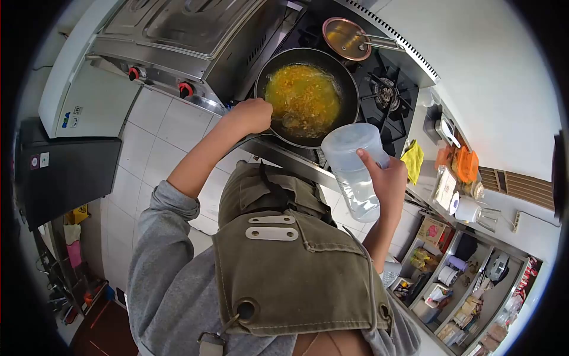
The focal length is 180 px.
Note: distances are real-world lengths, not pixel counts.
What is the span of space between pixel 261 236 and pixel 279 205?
17.7 centimetres

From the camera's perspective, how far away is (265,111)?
0.316 meters

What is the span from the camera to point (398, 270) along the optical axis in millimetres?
1291

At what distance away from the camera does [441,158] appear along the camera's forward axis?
2.989 feet

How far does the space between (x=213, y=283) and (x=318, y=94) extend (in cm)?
52.7

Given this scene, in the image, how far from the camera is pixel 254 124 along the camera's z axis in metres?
0.300

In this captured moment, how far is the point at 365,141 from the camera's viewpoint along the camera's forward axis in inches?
12.22

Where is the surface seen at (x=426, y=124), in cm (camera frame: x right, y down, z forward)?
(76.4, -28.6, 76.0)

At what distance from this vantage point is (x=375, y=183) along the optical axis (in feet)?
0.934

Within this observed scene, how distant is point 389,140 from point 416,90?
315mm

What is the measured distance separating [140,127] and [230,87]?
102.0cm

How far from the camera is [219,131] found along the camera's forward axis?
285 mm

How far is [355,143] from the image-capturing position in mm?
313

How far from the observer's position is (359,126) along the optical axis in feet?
1.157

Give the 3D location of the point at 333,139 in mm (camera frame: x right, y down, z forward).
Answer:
(98, -81, 384)

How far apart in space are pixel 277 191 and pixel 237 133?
0.157m

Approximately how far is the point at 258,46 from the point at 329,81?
252 millimetres

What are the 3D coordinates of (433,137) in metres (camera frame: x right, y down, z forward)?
(0.830, -0.221, 0.779)
